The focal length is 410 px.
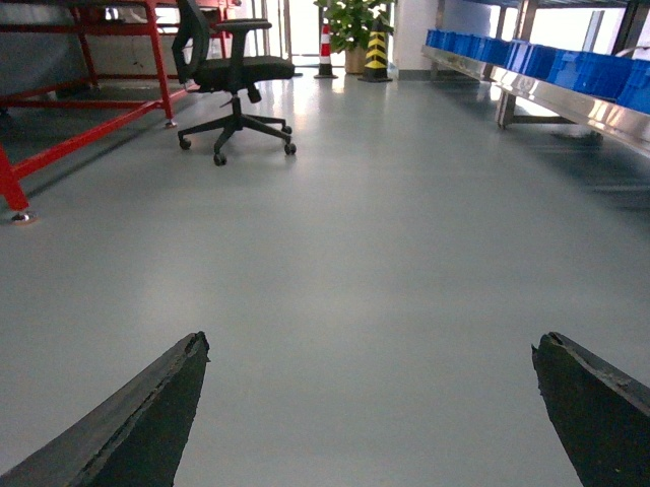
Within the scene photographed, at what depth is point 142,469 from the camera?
0.248 feet

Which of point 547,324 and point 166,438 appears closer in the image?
point 166,438

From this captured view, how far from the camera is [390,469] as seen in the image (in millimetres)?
676

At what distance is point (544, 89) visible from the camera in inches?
71.33

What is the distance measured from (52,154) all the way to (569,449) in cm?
205.0

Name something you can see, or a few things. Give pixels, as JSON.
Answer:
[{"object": "potted plant", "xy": [350, 19]}, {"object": "yellow-and-black striped post", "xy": [376, 49]}]

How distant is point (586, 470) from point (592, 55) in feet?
6.323

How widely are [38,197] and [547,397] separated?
6.585ft

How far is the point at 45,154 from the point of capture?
1.643 meters

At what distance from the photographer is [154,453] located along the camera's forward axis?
0.259 ft

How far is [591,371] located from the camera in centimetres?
8.0

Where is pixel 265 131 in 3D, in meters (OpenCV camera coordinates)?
(-0.351, -0.643, 2.147)

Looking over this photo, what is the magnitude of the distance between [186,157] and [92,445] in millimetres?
2204

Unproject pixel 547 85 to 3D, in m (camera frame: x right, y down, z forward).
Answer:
(0.957, -0.745, 1.795)

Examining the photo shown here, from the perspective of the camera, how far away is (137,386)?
0.261 feet

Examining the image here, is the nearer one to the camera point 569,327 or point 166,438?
point 166,438

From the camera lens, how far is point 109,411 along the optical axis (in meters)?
0.074

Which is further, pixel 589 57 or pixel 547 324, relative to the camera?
pixel 589 57
